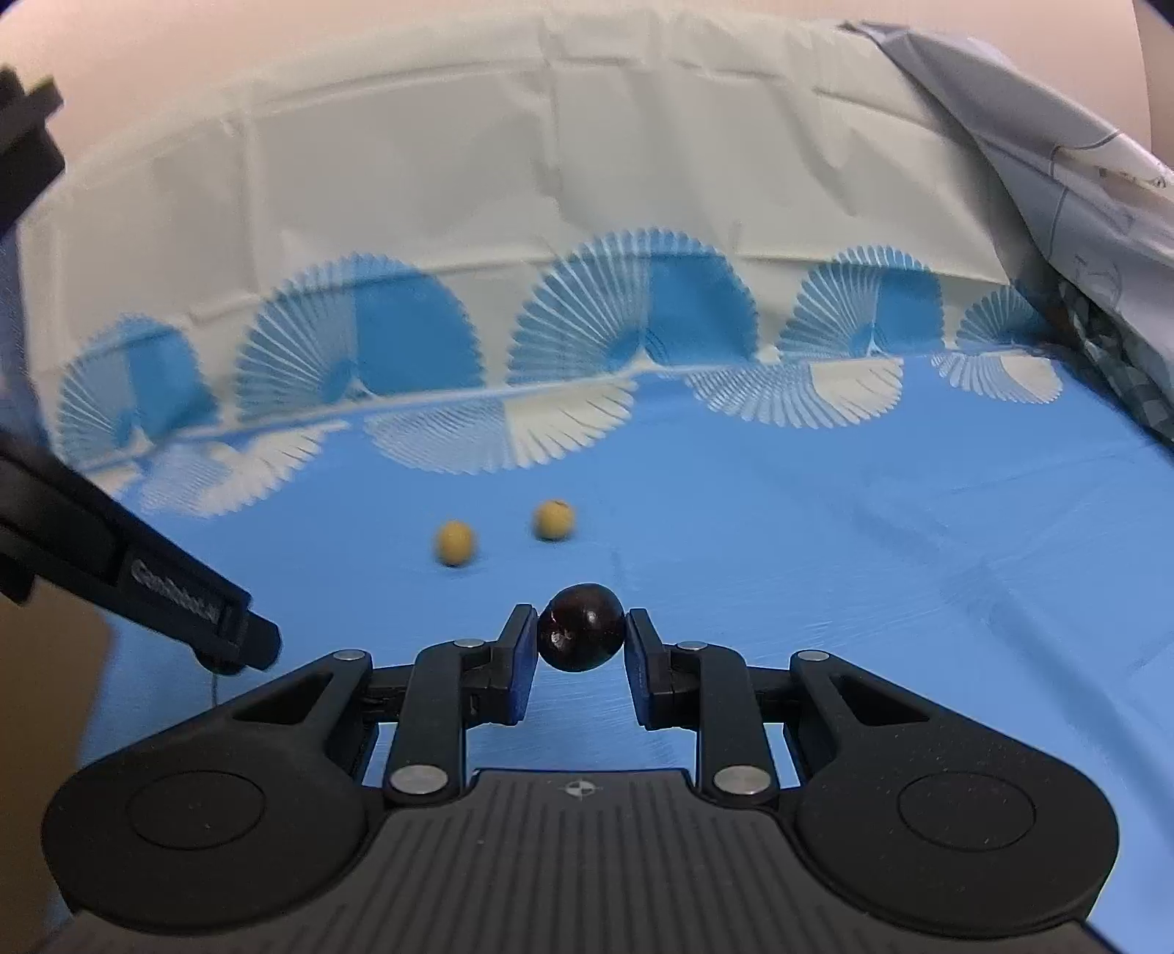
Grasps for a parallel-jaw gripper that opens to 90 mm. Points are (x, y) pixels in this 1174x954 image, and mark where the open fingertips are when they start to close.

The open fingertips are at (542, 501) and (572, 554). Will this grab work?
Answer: Yes

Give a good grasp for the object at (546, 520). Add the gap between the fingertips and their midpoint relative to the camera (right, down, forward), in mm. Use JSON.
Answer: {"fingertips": [[524, 534], [587, 518]], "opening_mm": 44, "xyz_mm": [-18, 23, 369]}

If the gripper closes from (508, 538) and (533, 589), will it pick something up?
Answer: No

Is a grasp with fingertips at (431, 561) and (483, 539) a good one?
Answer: Yes

